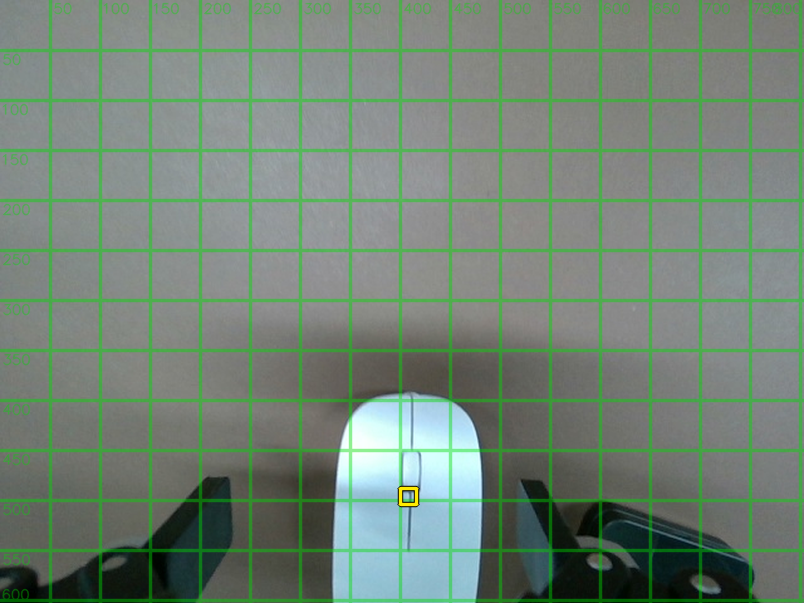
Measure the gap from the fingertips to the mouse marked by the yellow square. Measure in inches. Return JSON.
{"result_in": 1.3}
